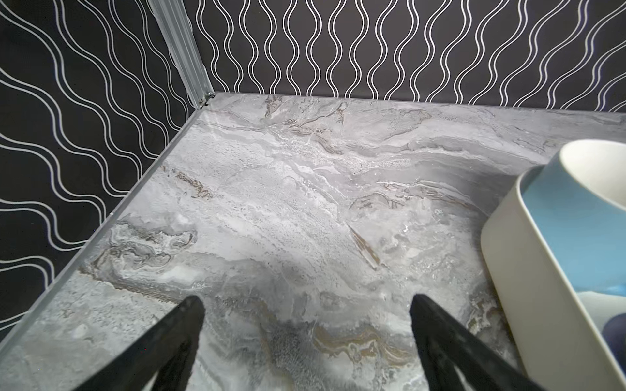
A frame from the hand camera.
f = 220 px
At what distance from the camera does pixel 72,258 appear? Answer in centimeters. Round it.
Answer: 28
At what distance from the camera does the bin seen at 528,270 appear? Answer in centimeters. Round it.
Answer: 16
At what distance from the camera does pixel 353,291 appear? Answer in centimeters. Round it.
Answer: 20
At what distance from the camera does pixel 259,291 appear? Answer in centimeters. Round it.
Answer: 21
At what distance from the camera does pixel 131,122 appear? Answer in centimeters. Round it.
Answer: 35
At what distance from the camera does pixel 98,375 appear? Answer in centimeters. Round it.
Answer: 6
